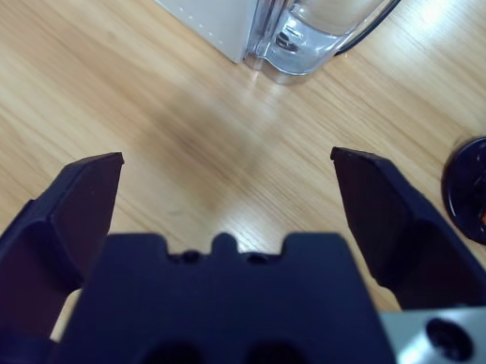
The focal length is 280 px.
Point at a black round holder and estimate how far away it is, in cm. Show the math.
Position in the image: (483, 187)
Edges: (478, 138), (478, 242)
Span in pixels = 242 - 138 = 104 px
True span: about 10.2 cm
Distance from the camera = focal length * true span / span in pixels = 280 * 10.2 / 104 = 27.5 cm
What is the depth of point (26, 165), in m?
0.262
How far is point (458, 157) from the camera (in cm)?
27.2
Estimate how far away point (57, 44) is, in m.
0.272
